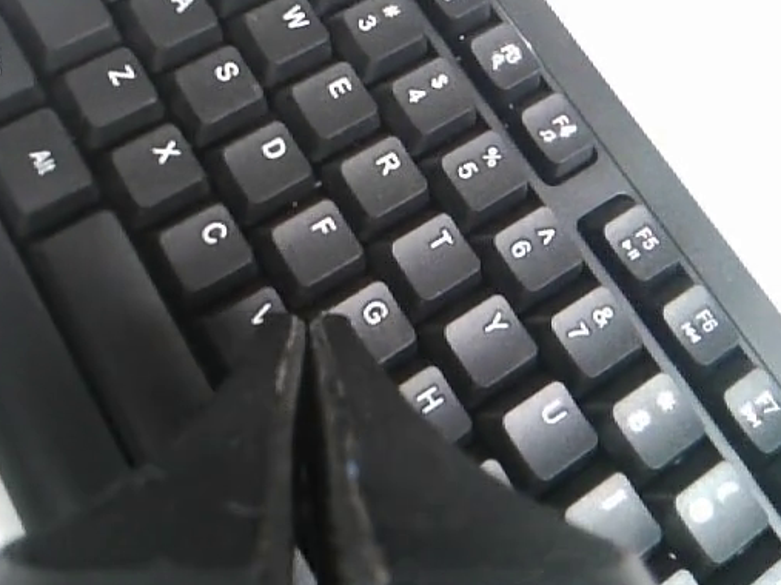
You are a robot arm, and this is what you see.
how much the gripper must go left-right, up-down and front-back for touching the keyboard at x=268, y=151?
1) left: 7 millimetres; up: 29 millimetres; forward: 46 millimetres
2) left: 7 millimetres; down: 29 millimetres; forward: 46 millimetres
Answer: 1) left: 7 millimetres; up: 29 millimetres; forward: 46 millimetres
